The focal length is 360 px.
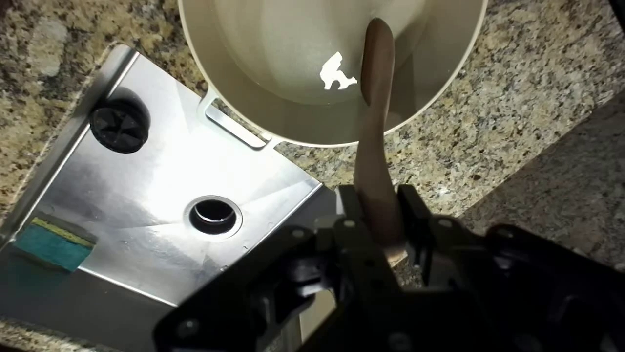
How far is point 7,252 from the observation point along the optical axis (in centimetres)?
66.1

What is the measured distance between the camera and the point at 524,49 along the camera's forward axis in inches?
17.19

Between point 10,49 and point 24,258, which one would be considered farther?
point 24,258

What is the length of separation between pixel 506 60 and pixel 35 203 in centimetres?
77.7

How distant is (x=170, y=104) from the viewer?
57.8cm

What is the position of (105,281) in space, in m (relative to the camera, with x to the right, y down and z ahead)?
(-0.443, 0.222, 0.760)

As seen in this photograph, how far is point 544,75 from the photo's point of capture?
18.08 inches

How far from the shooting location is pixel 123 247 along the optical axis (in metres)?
0.730

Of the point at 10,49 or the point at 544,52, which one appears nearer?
the point at 10,49

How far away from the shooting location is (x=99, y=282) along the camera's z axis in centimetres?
74.8

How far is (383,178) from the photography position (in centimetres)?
16.8

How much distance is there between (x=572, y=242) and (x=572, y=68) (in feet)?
0.721

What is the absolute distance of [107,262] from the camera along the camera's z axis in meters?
0.744

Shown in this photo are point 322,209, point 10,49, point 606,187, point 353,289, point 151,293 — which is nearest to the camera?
point 353,289

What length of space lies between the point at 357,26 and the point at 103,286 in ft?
2.374

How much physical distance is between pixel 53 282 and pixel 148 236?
0.186 metres

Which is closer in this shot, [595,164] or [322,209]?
[595,164]

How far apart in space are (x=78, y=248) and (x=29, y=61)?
432mm

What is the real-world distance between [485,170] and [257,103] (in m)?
0.363

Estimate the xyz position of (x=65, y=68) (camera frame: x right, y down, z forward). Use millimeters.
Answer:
(-266, -116, 383)

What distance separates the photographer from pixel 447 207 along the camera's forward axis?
22.18 inches

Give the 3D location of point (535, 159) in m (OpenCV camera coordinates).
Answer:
(0.326, -0.026, 0.527)

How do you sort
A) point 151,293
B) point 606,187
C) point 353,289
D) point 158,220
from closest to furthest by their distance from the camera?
1. point 353,289
2. point 606,187
3. point 158,220
4. point 151,293
